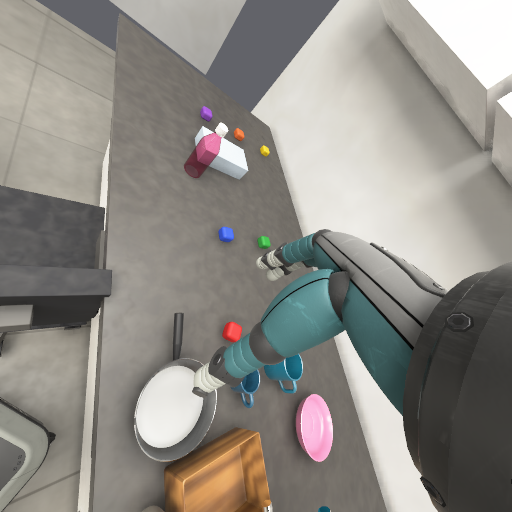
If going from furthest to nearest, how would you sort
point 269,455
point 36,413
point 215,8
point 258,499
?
point 215,8
point 36,413
point 269,455
point 258,499

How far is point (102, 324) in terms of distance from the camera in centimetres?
45.7

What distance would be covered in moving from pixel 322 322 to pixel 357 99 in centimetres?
141.6

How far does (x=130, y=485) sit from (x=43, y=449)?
0.670 m

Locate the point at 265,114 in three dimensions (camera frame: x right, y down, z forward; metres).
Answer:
(0.073, -1.084, 1.623)

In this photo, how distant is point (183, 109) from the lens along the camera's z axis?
93.7 cm

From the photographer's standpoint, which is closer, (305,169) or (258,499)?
(258,499)

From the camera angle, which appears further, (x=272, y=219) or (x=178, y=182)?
(x=272, y=219)

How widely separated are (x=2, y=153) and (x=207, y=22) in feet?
8.977

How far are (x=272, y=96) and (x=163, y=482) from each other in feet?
6.690

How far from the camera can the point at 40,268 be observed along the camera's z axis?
16.10 inches

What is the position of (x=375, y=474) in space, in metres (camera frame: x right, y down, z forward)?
(0.481, 0.880, 0.854)

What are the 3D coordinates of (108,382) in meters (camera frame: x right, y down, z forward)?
(-0.297, 0.254, 0.426)

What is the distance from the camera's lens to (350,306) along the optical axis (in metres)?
0.066

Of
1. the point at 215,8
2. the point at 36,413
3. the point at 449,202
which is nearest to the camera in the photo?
the point at 449,202

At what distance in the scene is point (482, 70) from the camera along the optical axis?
51.8 cm

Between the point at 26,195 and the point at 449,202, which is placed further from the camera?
the point at 449,202

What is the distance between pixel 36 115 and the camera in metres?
1.327

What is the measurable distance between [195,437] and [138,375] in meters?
0.185

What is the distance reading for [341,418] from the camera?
0.847 m

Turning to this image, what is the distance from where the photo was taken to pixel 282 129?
1.474m

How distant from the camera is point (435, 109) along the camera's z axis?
2.809ft

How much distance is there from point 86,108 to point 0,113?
0.505m
